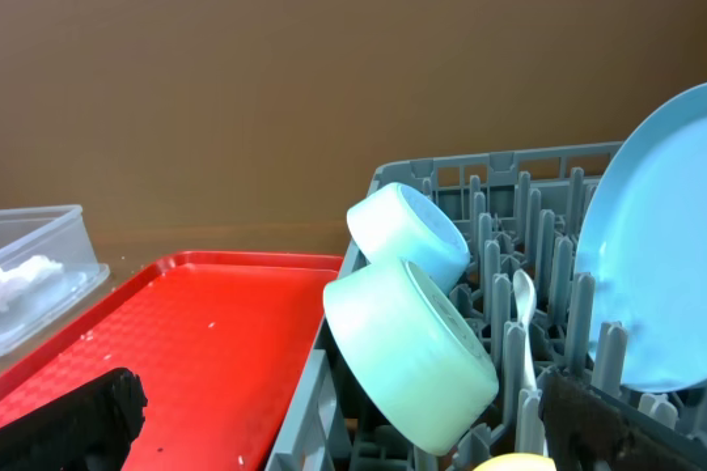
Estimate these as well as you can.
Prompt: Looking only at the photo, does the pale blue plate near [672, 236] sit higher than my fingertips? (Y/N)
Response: Y.

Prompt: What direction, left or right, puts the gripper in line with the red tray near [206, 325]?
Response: Left, as far as I can tell.

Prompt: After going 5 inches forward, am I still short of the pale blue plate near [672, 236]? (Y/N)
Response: Y

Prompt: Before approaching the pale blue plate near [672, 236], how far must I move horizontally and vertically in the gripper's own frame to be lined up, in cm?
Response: It's 22.5 centimeters right and 4.9 centimeters down.

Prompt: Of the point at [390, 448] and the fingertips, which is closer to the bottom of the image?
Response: The point at [390, 448] is closer to the bottom edge than the fingertips.

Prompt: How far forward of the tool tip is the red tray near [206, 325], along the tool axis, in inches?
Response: 11.8 inches ahead.

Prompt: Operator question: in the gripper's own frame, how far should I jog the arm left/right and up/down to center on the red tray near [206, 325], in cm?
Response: It's 14.5 centimeters left and 20.5 centimeters down.

